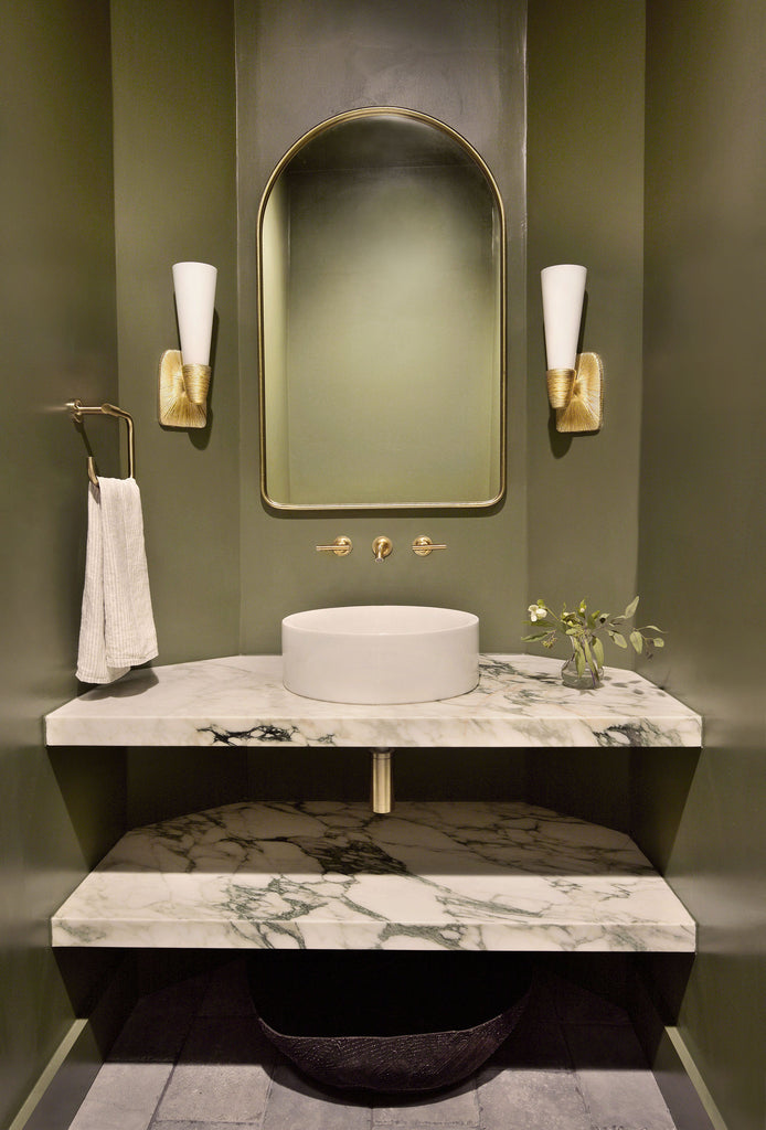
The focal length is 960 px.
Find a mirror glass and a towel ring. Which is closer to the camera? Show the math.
Mirror glass: at (380, 318), depth ≈ 221.9 cm
Towel ring: at (105, 412), depth ≈ 186.1 cm
Compare the depths: 186.1 < 221.9
Closer to the camera: towel ring
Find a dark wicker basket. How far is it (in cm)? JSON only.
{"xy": [390, 1015], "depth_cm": 190.3}
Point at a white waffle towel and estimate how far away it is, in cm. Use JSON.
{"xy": [115, 585], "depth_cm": 183.1}
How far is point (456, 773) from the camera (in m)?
2.279
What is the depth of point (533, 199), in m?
2.186
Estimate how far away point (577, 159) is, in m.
2.108
